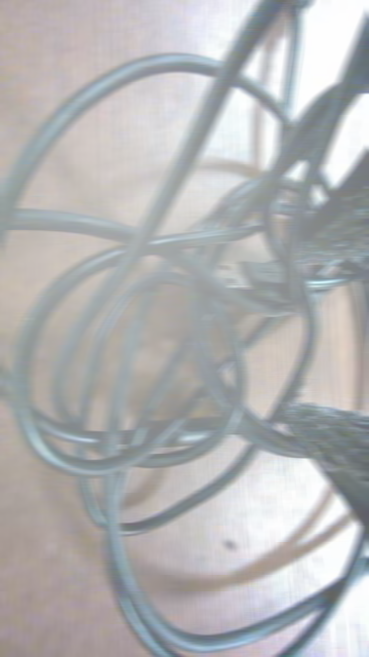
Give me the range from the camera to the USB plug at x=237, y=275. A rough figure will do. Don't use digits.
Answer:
One hundred eight millimetres
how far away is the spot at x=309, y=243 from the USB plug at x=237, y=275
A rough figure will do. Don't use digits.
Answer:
Twenty-nine millimetres
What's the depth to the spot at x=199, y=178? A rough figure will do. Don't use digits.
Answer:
One hundred thirteen millimetres
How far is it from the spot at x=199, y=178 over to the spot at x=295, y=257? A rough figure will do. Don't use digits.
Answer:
Forty-seven millimetres
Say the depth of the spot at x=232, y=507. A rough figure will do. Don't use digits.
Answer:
One hundred sixteen millimetres
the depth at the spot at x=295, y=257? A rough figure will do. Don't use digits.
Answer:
Eighty-eight millimetres
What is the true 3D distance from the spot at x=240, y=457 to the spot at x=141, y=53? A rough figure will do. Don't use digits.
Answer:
One hundred thirty-four millimetres
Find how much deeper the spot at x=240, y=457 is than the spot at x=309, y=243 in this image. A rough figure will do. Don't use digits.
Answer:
Twenty-eight millimetres
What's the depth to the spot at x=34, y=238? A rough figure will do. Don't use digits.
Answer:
Ninety-eight millimetres
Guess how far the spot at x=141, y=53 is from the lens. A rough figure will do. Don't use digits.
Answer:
One hundred four millimetres
